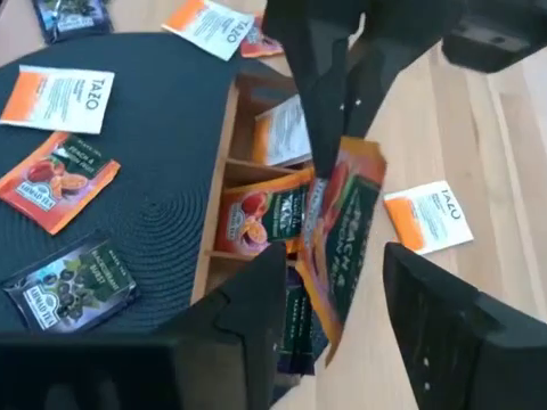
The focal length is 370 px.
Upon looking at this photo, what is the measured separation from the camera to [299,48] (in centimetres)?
15.8

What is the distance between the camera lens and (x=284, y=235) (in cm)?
27.0

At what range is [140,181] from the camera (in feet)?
1.103

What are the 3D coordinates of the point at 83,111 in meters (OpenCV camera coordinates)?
(-0.170, -0.085, 0.346)

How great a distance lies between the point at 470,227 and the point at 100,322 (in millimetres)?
348

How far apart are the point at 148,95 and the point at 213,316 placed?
34.8 cm

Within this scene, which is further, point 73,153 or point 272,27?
point 73,153

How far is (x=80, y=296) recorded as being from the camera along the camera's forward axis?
0.289 m

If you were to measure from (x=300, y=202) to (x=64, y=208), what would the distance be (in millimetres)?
193

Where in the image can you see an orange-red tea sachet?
(341, 234)

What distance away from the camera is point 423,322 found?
0.076m

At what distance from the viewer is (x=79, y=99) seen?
0.350 meters

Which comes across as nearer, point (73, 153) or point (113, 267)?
point (113, 267)

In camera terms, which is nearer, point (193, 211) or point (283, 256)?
point (283, 256)

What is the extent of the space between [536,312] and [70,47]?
0.528m

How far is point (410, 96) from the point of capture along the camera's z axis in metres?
0.422

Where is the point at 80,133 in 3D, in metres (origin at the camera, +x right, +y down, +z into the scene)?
(-0.171, -0.064, 0.343)

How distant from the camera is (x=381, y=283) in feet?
1.085
